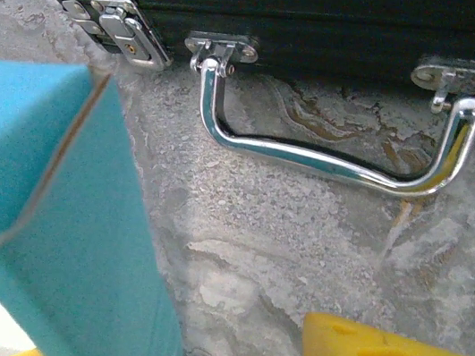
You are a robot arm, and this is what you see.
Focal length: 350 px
From the camera's viewpoint, on which side of the chrome handle is the metal latch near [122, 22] not located: left or right?
right

If the chrome handle should be pushed toward the metal latch, do the fingers go on its right or left side in the camera image?
right

